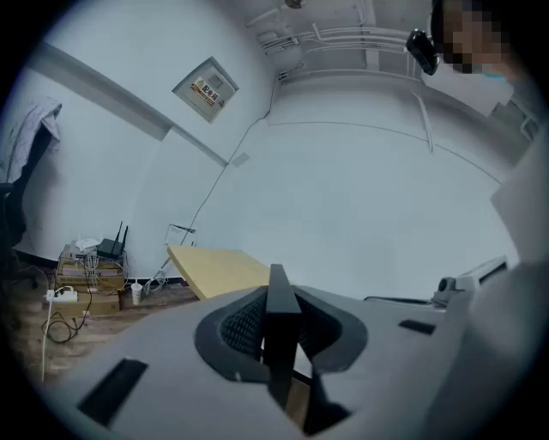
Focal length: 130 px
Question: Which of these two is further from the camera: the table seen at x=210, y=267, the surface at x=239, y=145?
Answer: The surface at x=239, y=145.

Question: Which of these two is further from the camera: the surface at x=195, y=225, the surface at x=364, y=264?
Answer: The surface at x=195, y=225.

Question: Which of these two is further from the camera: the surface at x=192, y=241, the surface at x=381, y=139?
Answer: The surface at x=192, y=241.

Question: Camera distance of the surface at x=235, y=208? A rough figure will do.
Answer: 1204 millimetres.

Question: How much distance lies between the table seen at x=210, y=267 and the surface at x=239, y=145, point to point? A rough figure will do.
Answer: 1246 millimetres.

